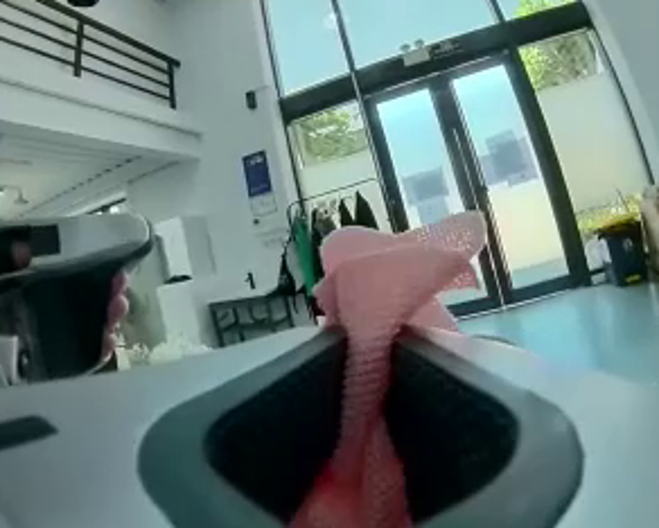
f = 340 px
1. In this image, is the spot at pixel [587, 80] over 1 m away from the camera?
yes
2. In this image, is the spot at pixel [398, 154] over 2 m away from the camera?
yes
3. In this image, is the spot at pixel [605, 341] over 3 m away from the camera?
no
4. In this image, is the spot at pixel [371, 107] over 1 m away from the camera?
yes
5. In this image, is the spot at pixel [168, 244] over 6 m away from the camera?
no
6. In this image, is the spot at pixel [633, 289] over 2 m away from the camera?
yes
